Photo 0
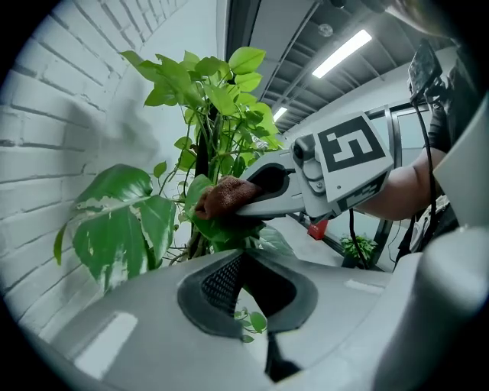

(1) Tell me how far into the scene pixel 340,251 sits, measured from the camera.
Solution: About 159.6 cm
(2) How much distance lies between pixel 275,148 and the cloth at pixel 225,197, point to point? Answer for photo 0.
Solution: About 33.5 cm
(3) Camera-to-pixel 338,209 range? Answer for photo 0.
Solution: About 9.9 cm
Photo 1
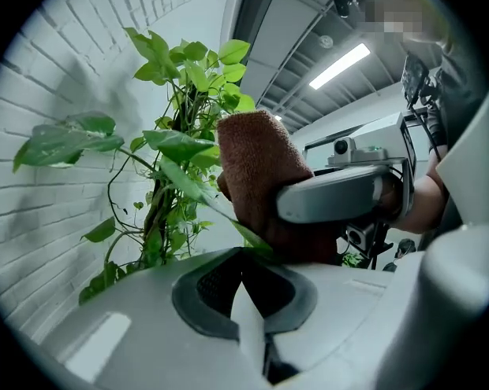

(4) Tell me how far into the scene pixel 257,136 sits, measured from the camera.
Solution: About 7.1 cm
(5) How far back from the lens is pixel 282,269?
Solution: About 5.5 cm
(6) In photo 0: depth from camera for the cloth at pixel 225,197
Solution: About 13.4 cm
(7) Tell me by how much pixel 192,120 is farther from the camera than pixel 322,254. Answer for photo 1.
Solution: About 28.1 cm
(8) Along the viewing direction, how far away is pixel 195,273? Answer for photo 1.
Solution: About 4.9 cm
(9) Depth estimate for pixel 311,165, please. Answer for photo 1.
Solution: About 267.6 cm
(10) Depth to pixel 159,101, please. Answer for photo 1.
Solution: About 50.2 cm
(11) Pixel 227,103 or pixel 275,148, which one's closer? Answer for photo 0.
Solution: Pixel 227,103
